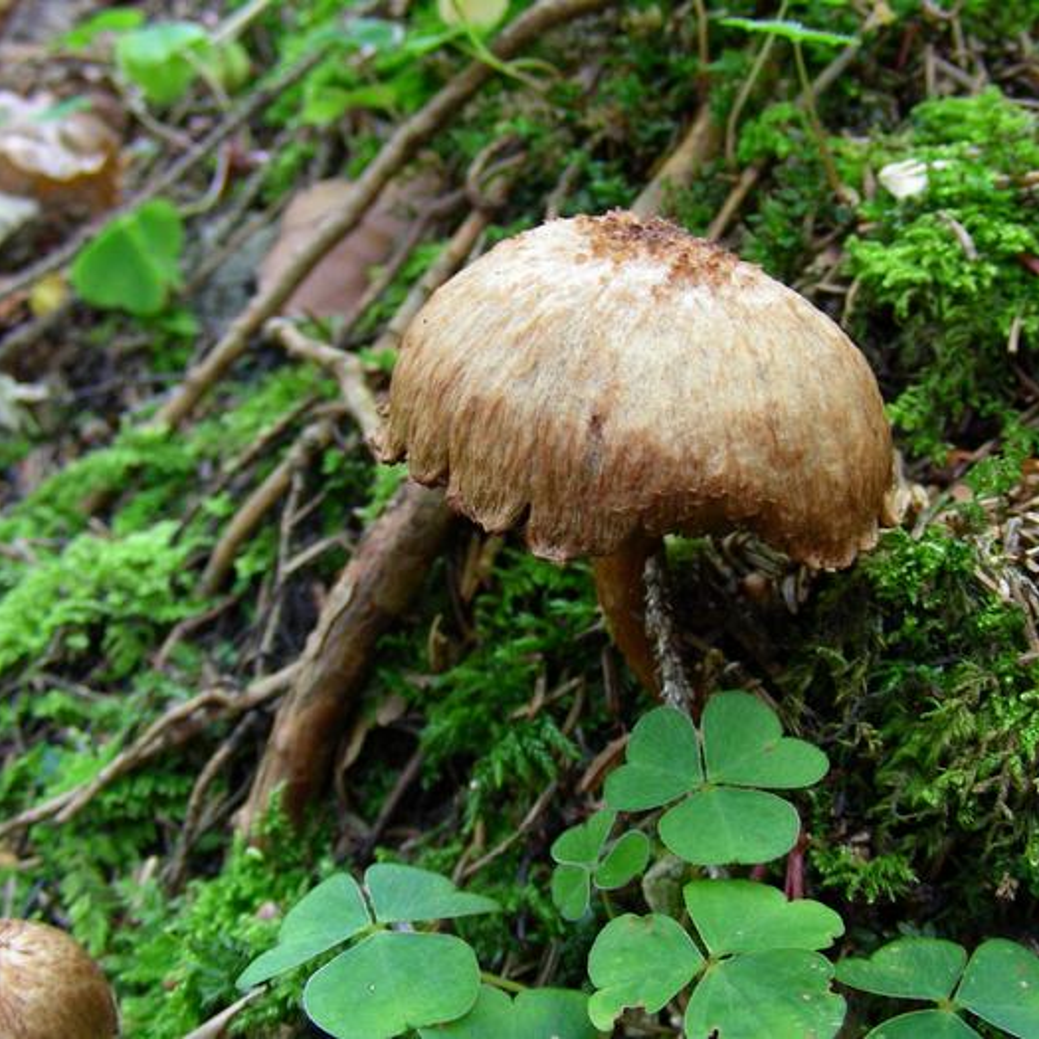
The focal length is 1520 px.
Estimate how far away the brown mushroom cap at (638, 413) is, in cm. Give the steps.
Endpoints: (380, 438), (893, 438)
True size ~ 7.4 cm
Size in the image = 893 - 380 = 513 px
Distance from the camera = focal length * true size / size in the image = 1520 * 7.4 / 513 = 21.9 cm
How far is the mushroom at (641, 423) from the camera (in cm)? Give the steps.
Endpoints: (485, 251), (848, 566)
True size ~ 7.1 cm
Size in the image = sqrt((848 - 485)**2 + (566 - 251)**2) = 481 px
Distance from the camera = focal length * true size / size in the image = 1520 * 7.1 / 481 = 22.4 cm
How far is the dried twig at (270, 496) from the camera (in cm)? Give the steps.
Endpoints: (332, 413), (198, 588)
True size ~ 4.6 cm
Size in the image = sqrt((332 - 198)**2 + (588 - 413)**2) = 220 px
Distance from the camera = focal length * true size / size in the image = 1520 * 4.6 / 220 = 31.8 cm
